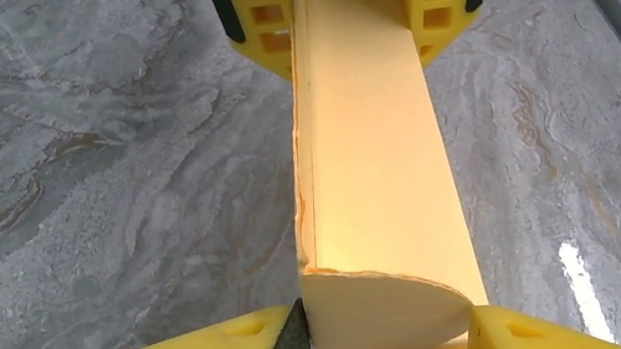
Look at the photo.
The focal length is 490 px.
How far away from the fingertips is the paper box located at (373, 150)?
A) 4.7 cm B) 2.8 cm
A
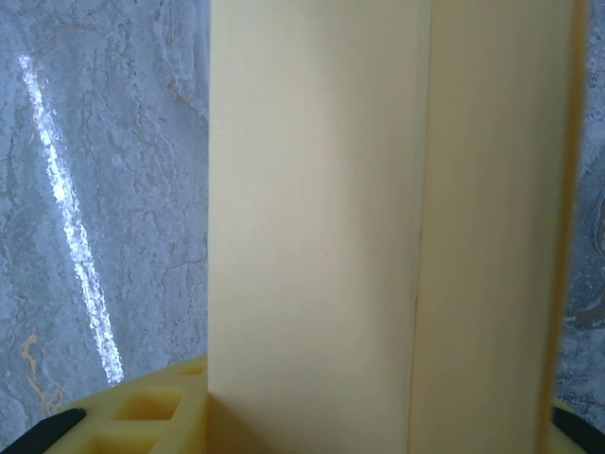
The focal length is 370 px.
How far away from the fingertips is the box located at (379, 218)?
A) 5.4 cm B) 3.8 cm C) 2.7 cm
A
